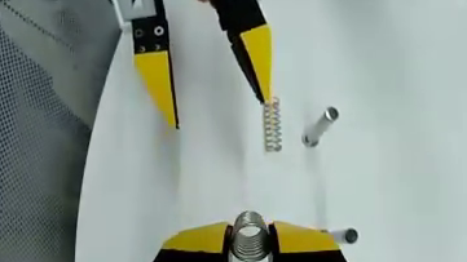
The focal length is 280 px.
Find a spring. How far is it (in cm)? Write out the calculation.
Position in the image: (272, 118)
Edge pixels: (272, 98), (272, 151)
Apparent span = 151 − 98 = 53 px
Actual span ≈ 5.3 cm
Depth = focal length × actual span / apparent span = 280 × 5.3 / 53 = 28.0 cm
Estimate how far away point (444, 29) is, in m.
0.38
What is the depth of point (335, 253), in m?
0.08
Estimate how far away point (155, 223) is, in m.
0.21
